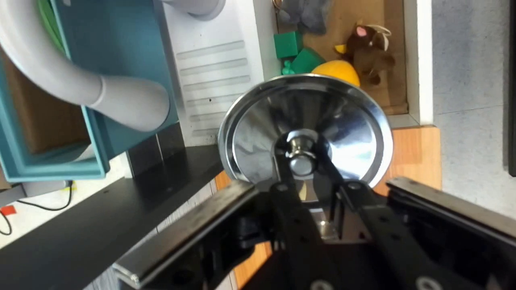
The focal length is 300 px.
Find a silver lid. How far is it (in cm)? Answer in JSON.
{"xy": [305, 111], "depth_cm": 16.4}
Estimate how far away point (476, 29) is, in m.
0.769
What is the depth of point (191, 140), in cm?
36.8
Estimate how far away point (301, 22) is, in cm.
38.4
